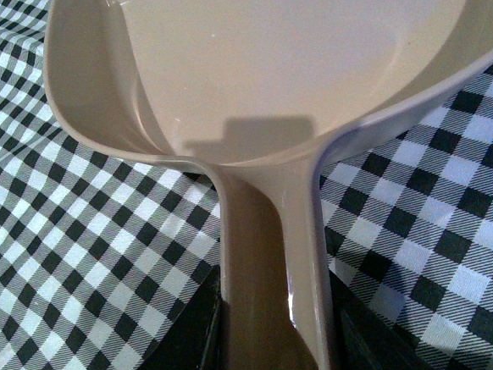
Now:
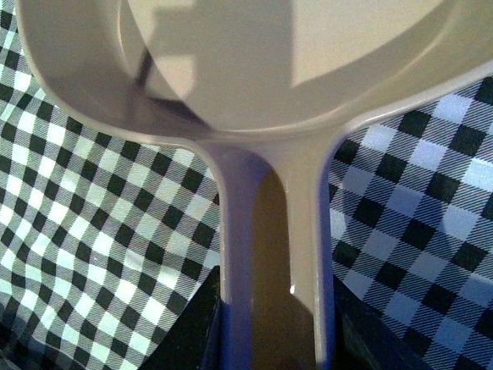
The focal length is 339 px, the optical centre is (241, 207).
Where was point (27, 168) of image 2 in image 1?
[38, 194]
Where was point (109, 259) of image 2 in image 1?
[94, 293]
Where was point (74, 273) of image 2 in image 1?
[50, 306]
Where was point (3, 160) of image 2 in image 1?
[21, 184]
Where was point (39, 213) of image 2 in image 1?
[37, 238]
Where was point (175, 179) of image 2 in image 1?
[181, 215]
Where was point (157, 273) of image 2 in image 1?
[139, 315]
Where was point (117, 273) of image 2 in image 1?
[95, 311]
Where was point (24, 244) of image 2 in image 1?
[11, 267]
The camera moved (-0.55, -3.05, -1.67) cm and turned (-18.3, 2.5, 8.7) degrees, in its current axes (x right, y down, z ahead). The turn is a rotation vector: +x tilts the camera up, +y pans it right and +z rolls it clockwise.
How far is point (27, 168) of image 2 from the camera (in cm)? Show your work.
Match in image 1: (38, 194)
Lens distortion: small
With the camera's turn undone = (38, 194) rotated by (18.3, -2.5, -8.7) degrees = (-2, 115)
Parallax in y = 115 − 168 = -53 px
Pixels from centre = 115 − 207 = -92 px
Depth = (focal length × move down − pixels from centre × move ahead) / parallax = (339 × (-3.05) − (-92) × (-1.67)) / (-53) = (-1033.95 − 153.64) / (-53) = -1187.59 / (-53) = 22.4 cm
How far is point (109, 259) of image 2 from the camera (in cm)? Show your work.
Match in image 1: (94, 293)
Lens distortion: small
With the camera's turn undone = (94, 293) rotated by (18.3, -2.5, -8.7) degrees = (89, 206)
Parallax in y = 206 − 259 = -53 px
Pixels from centre = 206 − 207 = -1 px
Depth = (focal length × move down − pixels from centre × move ahead) / parallax = (339 × (-3.05) − (-1) × (-1.67)) / (-53) = (-1033.95 − 1.67) / (-53) = -1035.62 / (-53) = 19.5 cm
